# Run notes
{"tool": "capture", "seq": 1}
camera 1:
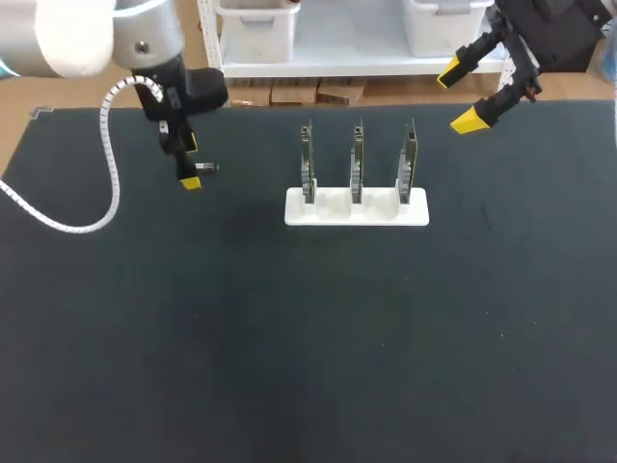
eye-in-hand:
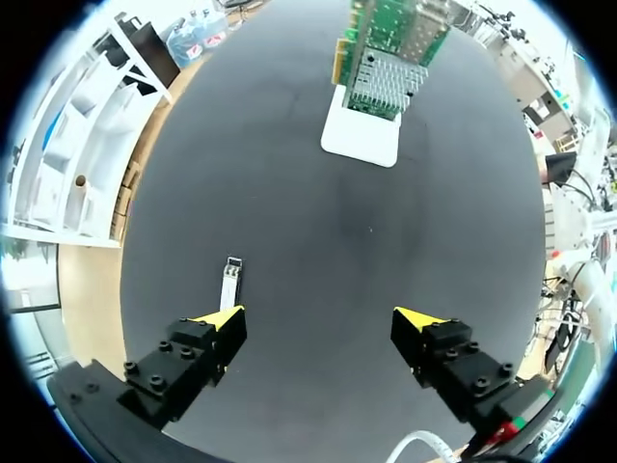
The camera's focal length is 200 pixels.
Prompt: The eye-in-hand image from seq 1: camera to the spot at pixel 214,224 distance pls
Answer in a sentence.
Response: Relative to the camera, the spot at pixel 214,224 sits at a depth of 184 mm.

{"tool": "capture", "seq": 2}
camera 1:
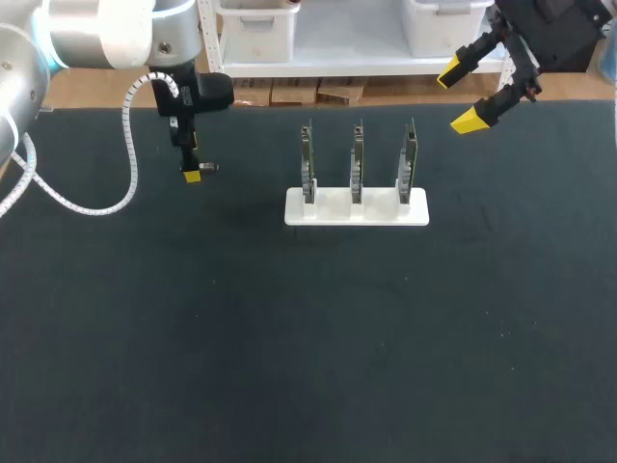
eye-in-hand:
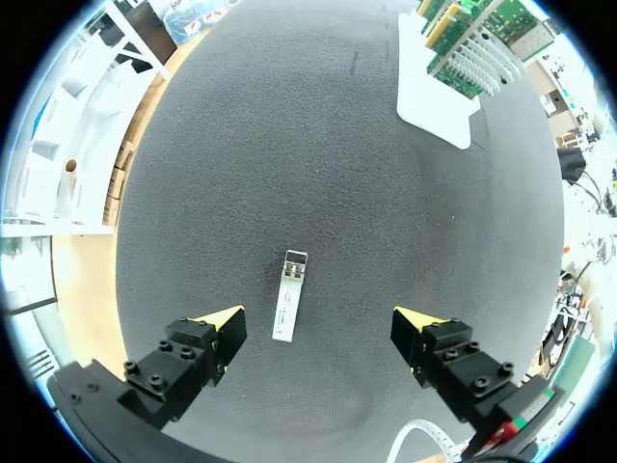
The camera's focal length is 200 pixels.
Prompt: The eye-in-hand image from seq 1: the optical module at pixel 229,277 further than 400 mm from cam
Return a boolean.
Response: False

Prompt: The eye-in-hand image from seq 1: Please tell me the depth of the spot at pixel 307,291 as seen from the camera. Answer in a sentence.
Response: The z-distance from the camera to the spot at pixel 307,291 is 182 mm.

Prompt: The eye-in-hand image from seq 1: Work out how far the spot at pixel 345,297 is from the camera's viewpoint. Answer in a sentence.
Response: Relative to the camera, the spot at pixel 345,297 sits at a depth of 182 mm.

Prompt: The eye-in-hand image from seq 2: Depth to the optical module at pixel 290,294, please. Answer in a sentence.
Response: As far as I can tell, the optical module at pixel 290,294 is 129 mm from the camera.

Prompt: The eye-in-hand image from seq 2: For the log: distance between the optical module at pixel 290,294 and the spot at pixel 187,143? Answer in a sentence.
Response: distance from the optical module at pixel 290,294 to the spot at pixel 187,143 is roughly 145 mm

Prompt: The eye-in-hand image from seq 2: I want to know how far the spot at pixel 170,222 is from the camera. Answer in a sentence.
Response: The spot at pixel 170,222 sits 129 mm from the camera.

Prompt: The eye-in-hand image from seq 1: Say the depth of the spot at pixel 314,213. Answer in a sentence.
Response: The distance between the lens and the spot at pixel 314,213 is 189 mm.

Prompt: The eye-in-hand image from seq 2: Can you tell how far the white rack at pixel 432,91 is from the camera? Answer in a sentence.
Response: The estimated depth of the white rack at pixel 432,91 from the camera is 138 mm.

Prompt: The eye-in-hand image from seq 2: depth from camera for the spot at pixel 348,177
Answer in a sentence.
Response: The spot at pixel 348,177 appears at a camera distance of 139 mm.

